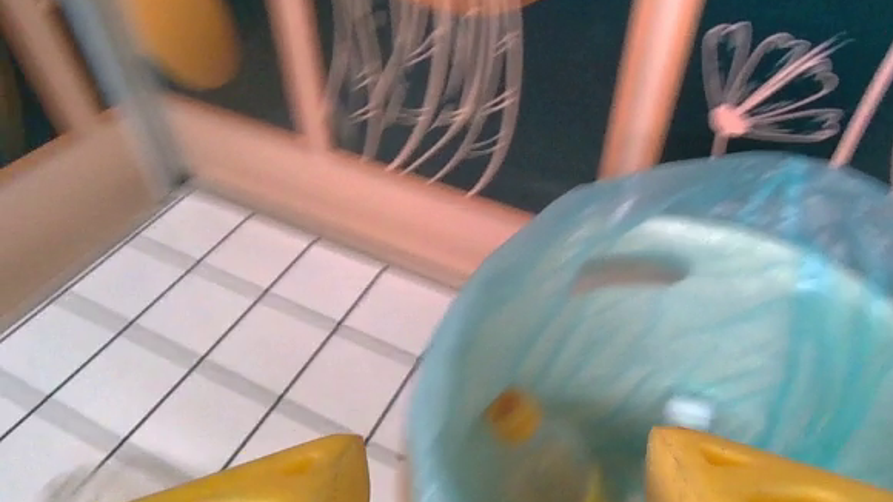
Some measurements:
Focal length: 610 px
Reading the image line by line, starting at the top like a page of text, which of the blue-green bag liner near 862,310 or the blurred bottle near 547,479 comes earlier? The blue-green bag liner
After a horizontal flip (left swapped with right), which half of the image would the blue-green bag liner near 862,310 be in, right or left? Left
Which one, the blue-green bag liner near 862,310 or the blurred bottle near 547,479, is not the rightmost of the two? The blurred bottle
